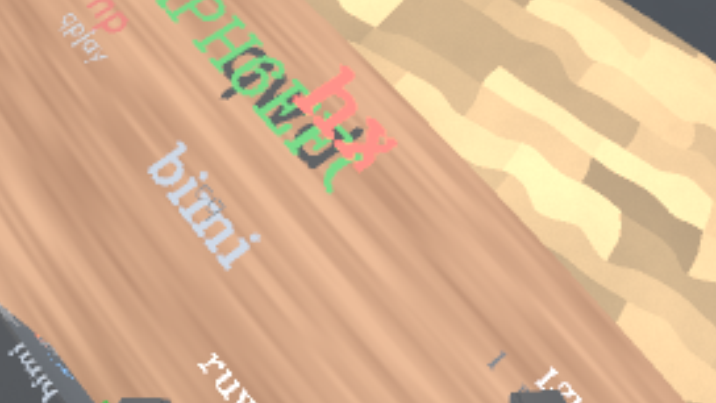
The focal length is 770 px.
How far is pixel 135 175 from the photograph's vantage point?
0.211 meters

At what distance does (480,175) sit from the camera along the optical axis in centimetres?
22.3

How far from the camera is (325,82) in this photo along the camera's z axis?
0.229 metres

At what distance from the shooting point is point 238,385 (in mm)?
190

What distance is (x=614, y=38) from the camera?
24.9 centimetres

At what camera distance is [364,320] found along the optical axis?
0.200m
